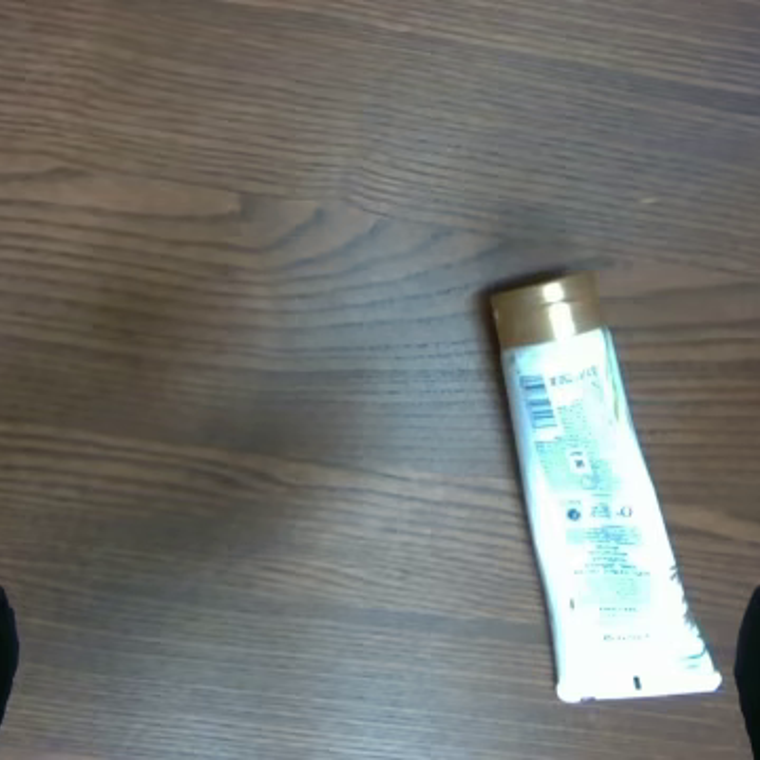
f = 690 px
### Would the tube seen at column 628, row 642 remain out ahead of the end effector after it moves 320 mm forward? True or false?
false

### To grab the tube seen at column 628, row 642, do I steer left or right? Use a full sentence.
Compared with the jaws, the tube seen at column 628, row 642 is off to the right.

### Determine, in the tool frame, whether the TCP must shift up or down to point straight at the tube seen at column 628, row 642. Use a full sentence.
To aim directly at the tube seen at column 628, row 642, the end effector must shift, in its own frame, down.

